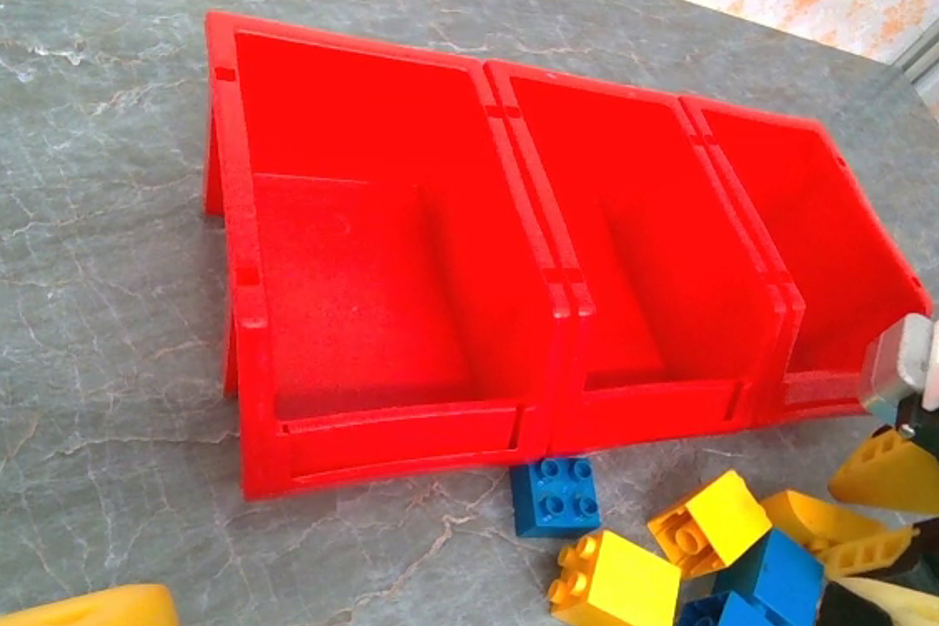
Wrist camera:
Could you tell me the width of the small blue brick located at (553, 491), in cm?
About 4 centimetres across.
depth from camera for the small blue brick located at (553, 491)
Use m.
I'd say 0.28 metres.
